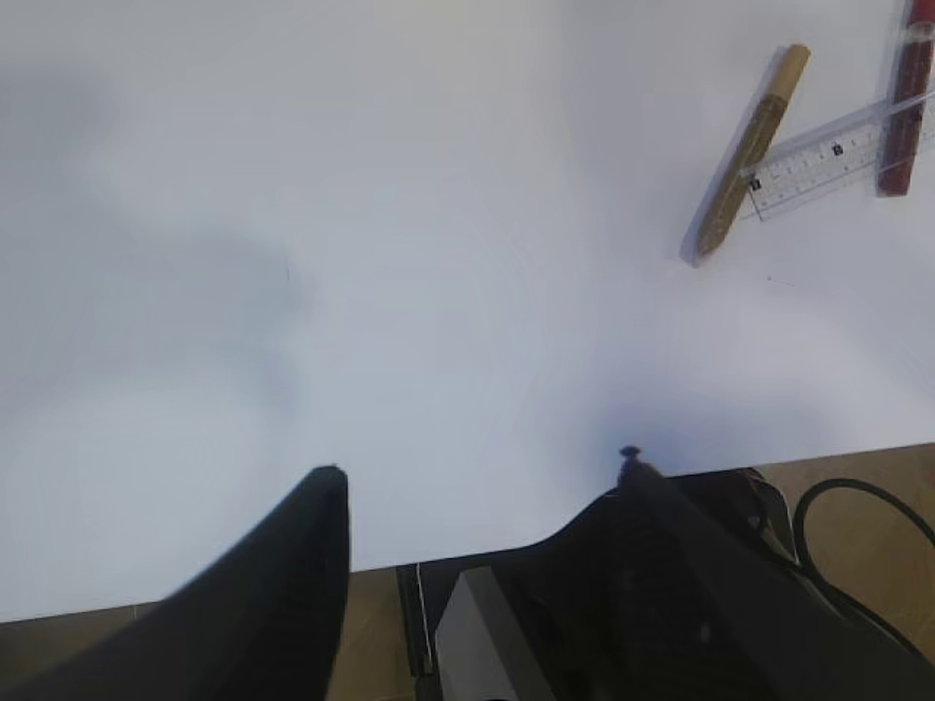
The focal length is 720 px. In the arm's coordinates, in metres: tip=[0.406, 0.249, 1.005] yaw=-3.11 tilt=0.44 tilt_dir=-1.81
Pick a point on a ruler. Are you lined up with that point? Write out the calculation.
Ruler: pixel (839, 154)
Where the gripper would land: (411, 416)
Offset right in the image: about 0.229 m
Offset up in the image: about 0.144 m
Image right, in the arm's axes = (cos(yaw), sin(yaw)) = (cos(-3.11), sin(-3.11)) = (-1.000, -0.032)
Image up, in the arm's axes = (-sin(yaw), cos(yaw)) = (0.032, -1.000)
Move = offset right * image right + offset up * image up = 0.229 * (-1.000, -0.032) + 0.144 * (0.032, -1.000) = (-0.224, -0.151) m
Target = tip + move = (0.406, 0.249) + (-0.224, -0.151) = (0.182, 0.098) m
Length of the move = sqrt((-0.224)^2 + (-0.151)^2) = 0.270 m
Lined up (within 0.02 m)? 0.270 >= 0.02, so no
